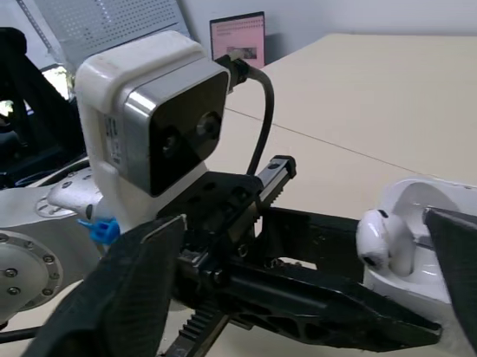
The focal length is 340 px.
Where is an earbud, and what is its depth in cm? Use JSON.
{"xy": [386, 244], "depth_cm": 9.5}
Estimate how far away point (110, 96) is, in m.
0.100
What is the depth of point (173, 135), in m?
0.114
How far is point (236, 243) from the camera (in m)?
0.135
